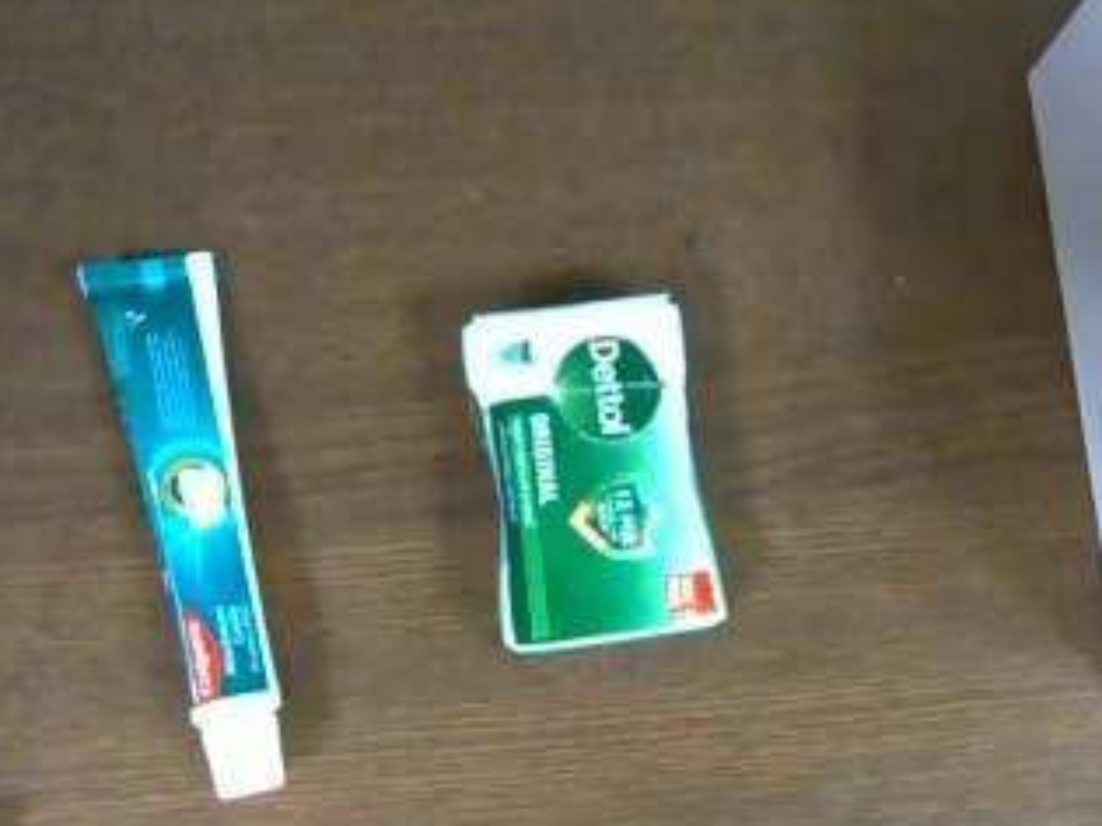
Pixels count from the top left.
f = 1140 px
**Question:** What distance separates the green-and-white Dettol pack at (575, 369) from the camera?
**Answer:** Its depth is about 28.6cm.

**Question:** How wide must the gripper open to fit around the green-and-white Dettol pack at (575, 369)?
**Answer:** Close to 4.8cm.

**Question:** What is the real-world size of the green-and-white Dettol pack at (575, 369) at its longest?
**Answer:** My estimate is 8.5cm.

